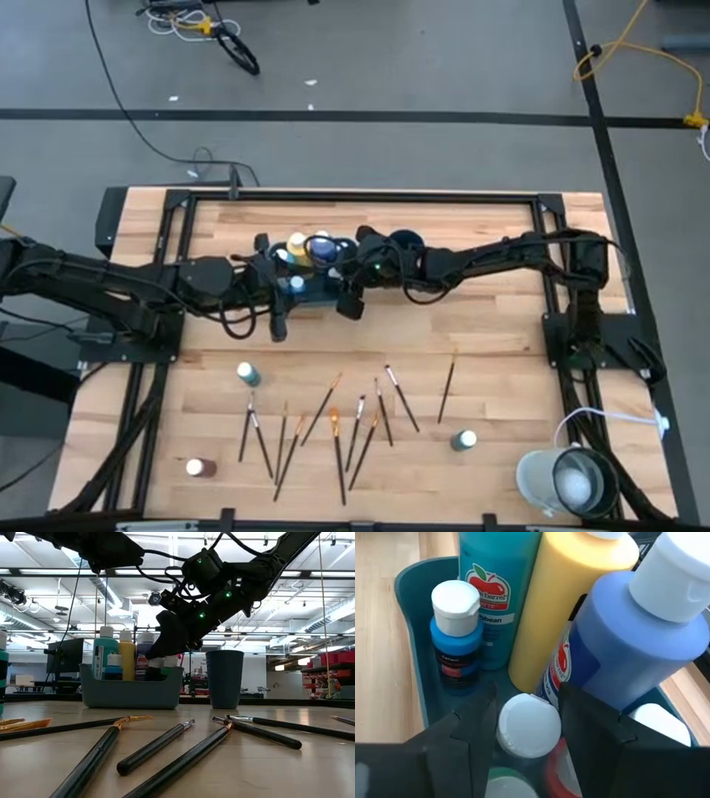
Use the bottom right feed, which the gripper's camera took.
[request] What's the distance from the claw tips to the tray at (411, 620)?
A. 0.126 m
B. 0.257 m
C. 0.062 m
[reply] A
